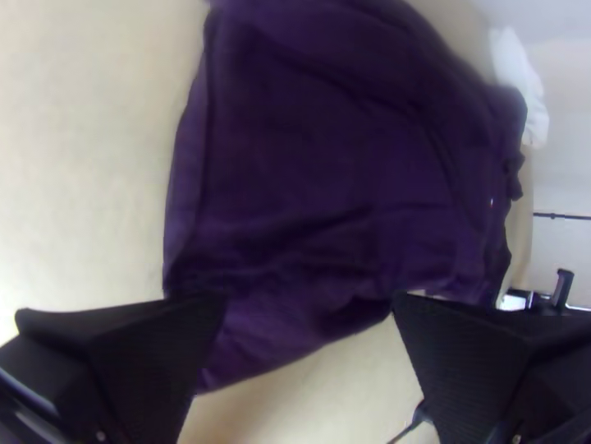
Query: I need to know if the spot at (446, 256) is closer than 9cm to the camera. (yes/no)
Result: No
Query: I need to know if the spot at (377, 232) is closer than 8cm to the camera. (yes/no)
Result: No
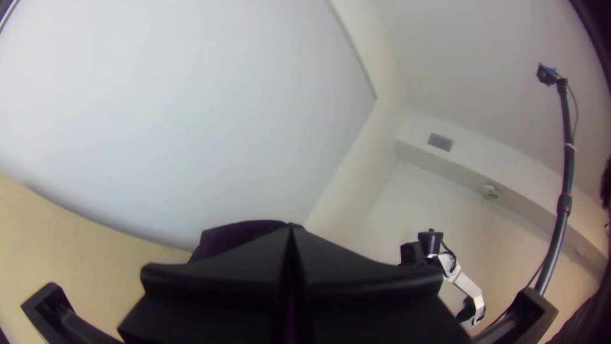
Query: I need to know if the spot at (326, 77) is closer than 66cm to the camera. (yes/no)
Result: No
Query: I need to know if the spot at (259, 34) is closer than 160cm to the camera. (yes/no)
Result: Yes
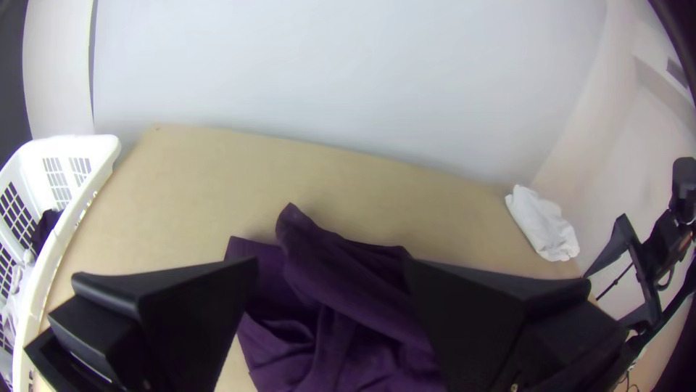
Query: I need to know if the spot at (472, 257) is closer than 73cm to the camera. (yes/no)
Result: Yes
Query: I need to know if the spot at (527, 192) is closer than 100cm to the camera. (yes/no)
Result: Yes
